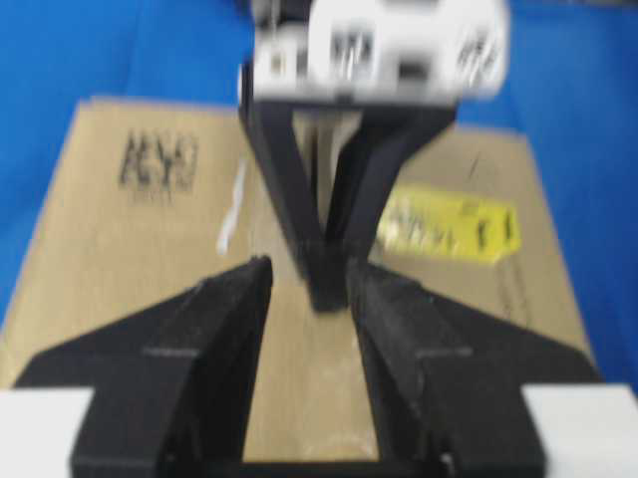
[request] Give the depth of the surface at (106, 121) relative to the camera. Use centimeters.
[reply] 27.7 cm.
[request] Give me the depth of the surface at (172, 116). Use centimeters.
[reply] 28.2 cm.
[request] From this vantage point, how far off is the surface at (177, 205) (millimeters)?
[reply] 253 mm.
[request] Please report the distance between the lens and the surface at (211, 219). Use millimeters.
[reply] 251 mm.
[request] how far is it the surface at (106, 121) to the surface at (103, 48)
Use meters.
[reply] 0.229 m.
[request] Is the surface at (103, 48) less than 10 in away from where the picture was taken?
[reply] No.
